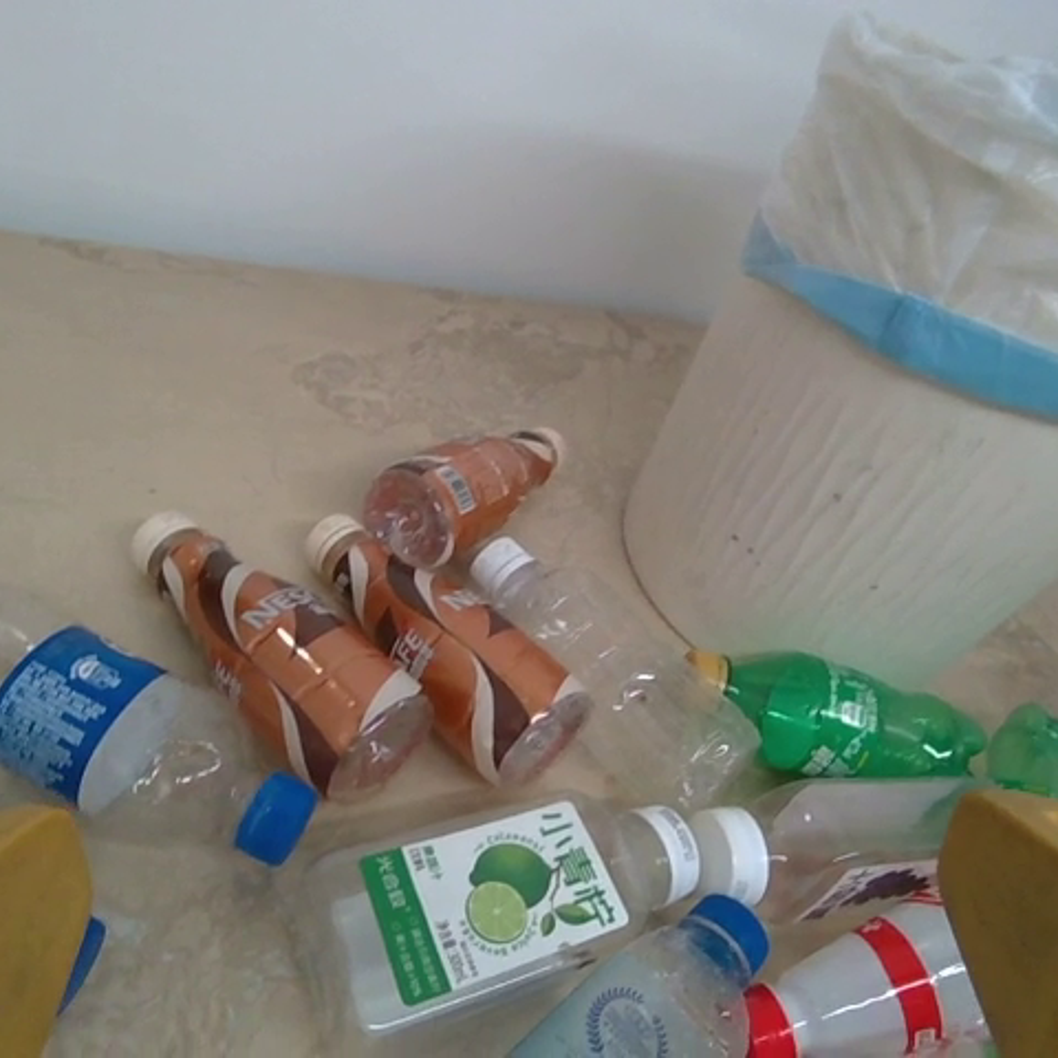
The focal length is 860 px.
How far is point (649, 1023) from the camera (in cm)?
28.2
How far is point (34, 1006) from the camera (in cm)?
8.6
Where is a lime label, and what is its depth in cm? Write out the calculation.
Location: (486, 904)
Opposite edges: (474, 829), (517, 968)
Size in the image = √((517 - 474)² + (968 - 829)²) = 145 px
Actual size ≈ 5.1 cm
Depth = focal length × actual size / size in the image = 860 × 5.1 / 145 = 30.2 cm
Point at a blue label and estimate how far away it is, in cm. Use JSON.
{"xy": [78, 717], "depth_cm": 29.5}
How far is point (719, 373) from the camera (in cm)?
45.7
